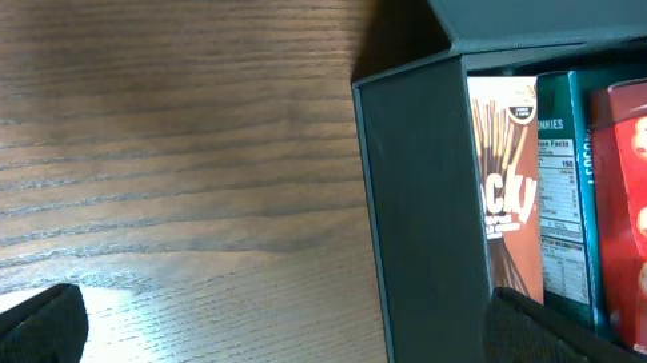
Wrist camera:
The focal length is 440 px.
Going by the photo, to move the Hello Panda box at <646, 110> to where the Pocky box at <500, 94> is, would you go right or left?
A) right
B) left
B
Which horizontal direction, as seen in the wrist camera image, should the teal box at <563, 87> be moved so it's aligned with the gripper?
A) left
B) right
A
